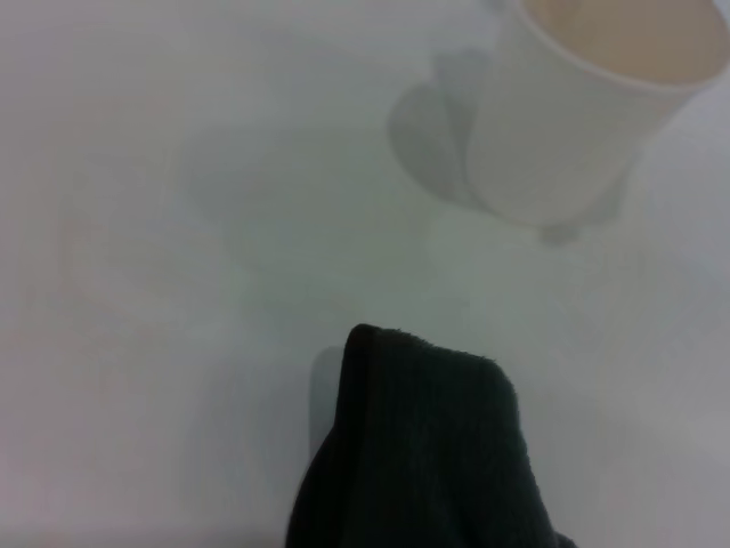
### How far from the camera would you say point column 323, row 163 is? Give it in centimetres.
26.6

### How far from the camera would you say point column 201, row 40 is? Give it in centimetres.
28.8

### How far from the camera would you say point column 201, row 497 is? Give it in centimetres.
19.6

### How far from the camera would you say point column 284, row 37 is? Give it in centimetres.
29.8

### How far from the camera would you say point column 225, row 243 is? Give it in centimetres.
24.0

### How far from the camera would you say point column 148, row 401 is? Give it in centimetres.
20.7

